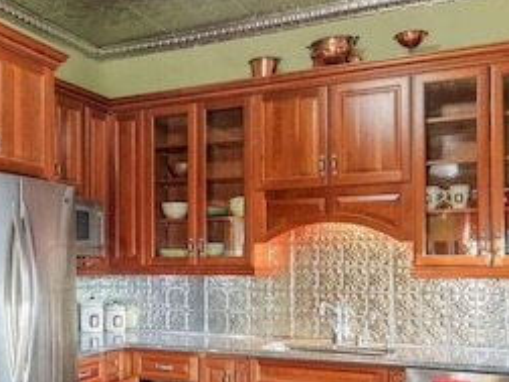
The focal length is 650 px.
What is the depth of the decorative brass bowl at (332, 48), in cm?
358.0
